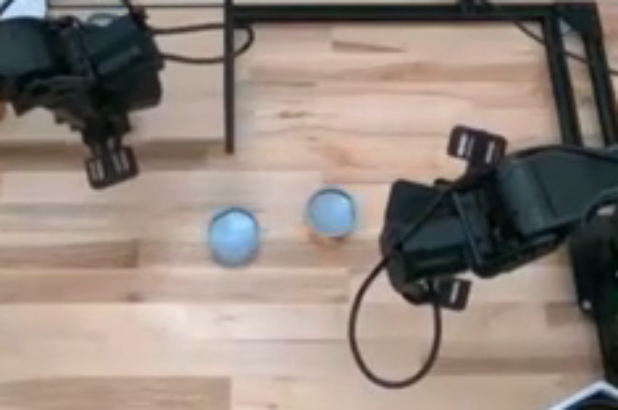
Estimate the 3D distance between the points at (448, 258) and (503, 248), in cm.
5.3
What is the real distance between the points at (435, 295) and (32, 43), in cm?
46.0
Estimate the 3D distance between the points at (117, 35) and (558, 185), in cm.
42.1
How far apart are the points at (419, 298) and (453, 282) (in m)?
0.038
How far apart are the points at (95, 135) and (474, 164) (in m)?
0.411
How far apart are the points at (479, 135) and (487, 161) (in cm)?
2.8
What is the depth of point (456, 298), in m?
0.835
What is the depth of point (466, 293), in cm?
83.8
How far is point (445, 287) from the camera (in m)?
0.833
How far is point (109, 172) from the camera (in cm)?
91.6
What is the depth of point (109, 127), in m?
0.947
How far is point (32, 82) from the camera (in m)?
0.763
